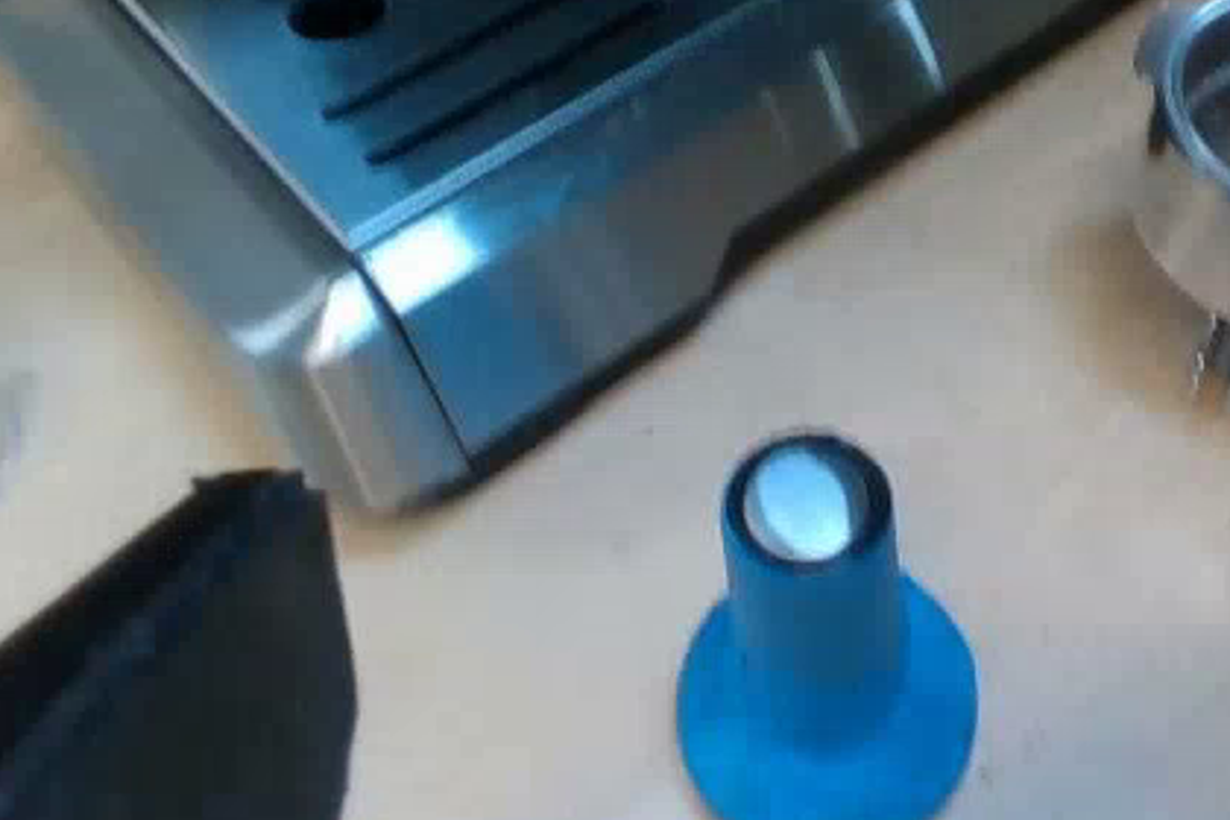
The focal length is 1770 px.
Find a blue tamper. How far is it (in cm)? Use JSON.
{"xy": [827, 701], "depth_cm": 26.9}
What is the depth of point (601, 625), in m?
0.318
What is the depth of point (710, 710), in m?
0.292
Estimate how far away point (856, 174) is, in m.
0.388
